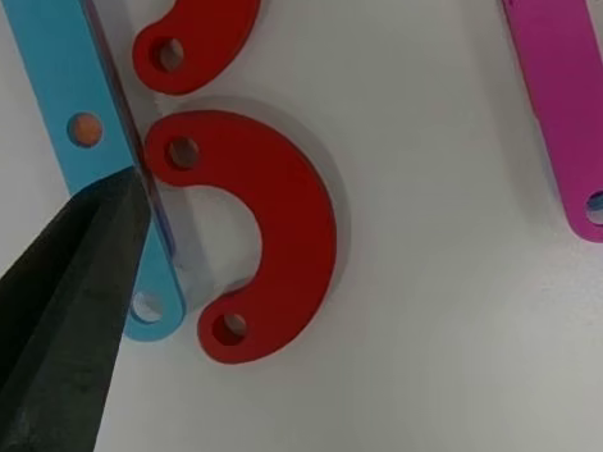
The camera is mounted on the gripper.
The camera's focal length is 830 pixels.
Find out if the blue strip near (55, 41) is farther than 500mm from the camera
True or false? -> False
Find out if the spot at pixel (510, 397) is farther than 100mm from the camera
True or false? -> True
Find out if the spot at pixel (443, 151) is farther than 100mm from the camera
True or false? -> True
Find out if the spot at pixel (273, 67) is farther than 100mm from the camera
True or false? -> True
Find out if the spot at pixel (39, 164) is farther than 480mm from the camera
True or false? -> False
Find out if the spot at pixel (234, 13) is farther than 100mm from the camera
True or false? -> True
